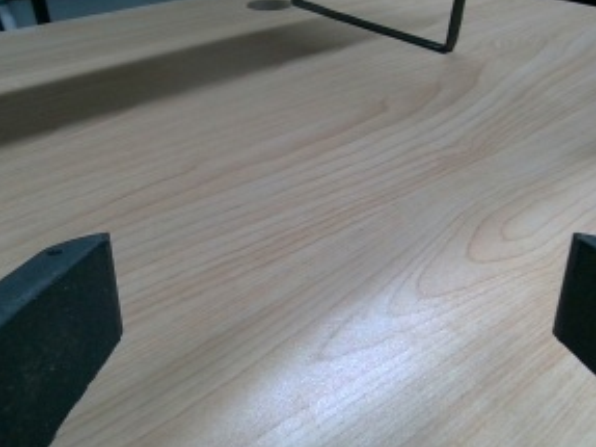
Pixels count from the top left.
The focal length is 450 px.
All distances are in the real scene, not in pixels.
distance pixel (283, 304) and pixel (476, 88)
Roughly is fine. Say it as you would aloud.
sixteen centimetres
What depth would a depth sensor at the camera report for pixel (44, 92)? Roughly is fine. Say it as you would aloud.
twenty-two centimetres
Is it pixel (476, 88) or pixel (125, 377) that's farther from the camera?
pixel (476, 88)
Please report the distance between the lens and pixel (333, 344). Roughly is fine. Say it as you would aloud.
eleven centimetres
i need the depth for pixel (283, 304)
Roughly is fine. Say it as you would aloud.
twelve centimetres
